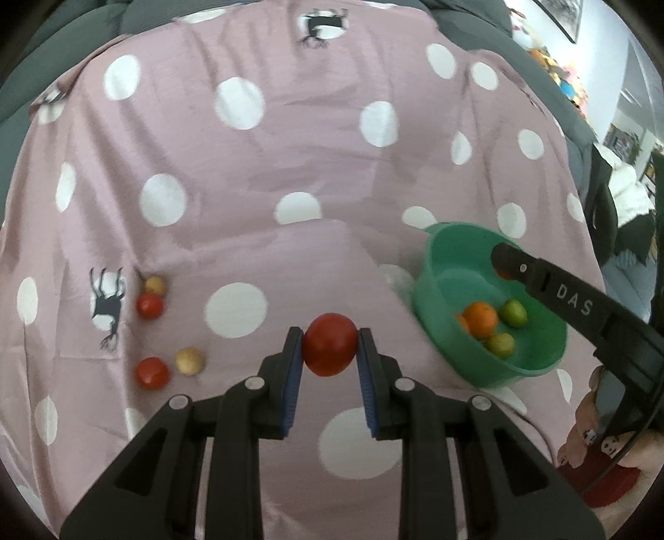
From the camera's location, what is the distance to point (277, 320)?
259mm

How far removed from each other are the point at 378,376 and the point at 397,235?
28.7 centimetres

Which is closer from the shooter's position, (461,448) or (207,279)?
(461,448)

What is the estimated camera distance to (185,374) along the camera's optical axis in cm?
20.1

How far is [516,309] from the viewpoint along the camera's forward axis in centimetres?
26.8

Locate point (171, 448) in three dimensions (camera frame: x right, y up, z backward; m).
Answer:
(-0.044, -0.048, -0.046)

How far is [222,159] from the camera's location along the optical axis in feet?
0.96

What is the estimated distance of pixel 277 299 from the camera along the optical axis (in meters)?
0.28

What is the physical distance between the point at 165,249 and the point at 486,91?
2.024 ft

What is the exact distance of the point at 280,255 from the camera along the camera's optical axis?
305 mm

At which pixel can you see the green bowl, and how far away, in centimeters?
(440, 258), 30.1 centimeters

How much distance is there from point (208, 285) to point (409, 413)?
0.27 metres

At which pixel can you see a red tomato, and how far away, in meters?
[329, 349], 0.107 meters

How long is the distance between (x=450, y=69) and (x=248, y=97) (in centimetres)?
33.2

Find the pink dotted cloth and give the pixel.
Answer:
[290,145]

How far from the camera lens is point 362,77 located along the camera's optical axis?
0.27 m

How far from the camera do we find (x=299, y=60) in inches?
9.51

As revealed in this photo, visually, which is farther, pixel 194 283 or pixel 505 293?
pixel 505 293

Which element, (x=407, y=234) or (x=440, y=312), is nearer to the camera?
(x=440, y=312)

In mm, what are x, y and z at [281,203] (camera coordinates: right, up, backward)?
(-75, 101, -359)
